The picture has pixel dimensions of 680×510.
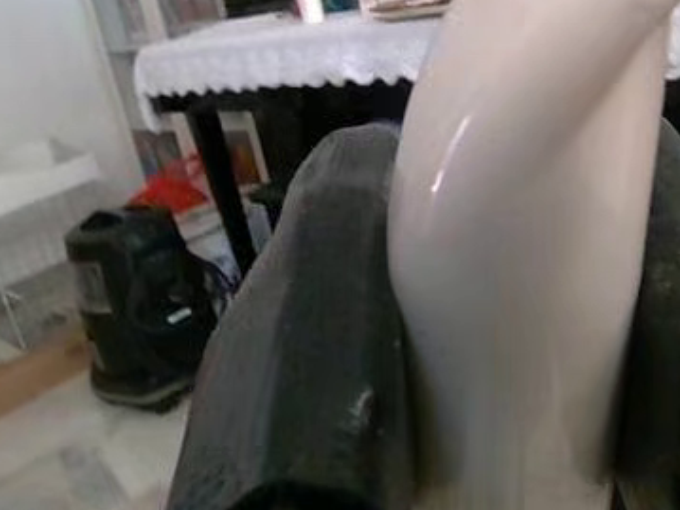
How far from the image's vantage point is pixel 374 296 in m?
0.063

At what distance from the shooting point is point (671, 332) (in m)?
0.061

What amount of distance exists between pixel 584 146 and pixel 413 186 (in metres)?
0.013

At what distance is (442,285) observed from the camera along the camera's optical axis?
0.199 ft

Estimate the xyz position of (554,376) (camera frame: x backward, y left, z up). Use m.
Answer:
(-0.064, -0.018, -0.010)

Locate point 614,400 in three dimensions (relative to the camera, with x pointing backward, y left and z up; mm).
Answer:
(-68, -25, -13)

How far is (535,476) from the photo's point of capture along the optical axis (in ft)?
0.232

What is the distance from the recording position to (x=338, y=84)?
1.272 meters

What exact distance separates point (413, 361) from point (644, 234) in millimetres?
22

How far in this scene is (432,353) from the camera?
6.5 centimetres

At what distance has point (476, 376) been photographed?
0.065m

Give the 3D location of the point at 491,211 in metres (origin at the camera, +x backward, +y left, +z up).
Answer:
(-0.057, -0.012, 0.003)

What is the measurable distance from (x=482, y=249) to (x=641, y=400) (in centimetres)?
2.1

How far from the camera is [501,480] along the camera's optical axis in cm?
7.0

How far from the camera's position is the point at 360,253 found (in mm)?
66
